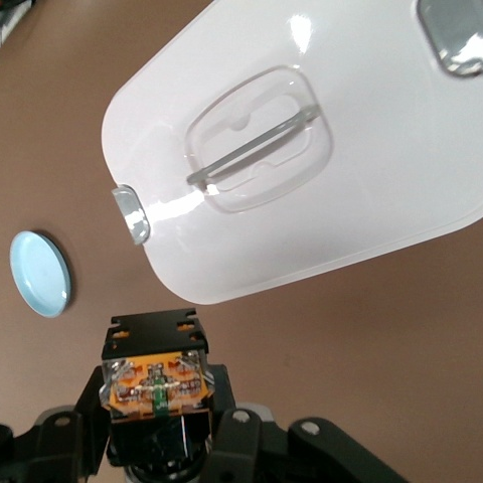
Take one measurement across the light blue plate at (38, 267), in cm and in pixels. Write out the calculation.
Physical span ≈ 18.5 cm
Edge pixels: (26, 232), (54, 316)
Apparent span = sqrt((54 - 26)^2 + (316 - 232)^2) = 89 px
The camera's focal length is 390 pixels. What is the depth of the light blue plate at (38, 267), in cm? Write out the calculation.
Distance from the camera = focal length * physical span / apparent span = 390 * 18.5 / 89 = 81.1 cm
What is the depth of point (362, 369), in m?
0.478
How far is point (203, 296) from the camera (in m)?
0.404
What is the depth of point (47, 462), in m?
0.091
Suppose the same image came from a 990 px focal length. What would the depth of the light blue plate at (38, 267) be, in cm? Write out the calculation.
Distance from the camera = focal length * physical span / apparent span = 990 * 18.5 / 89 = 205.8 cm
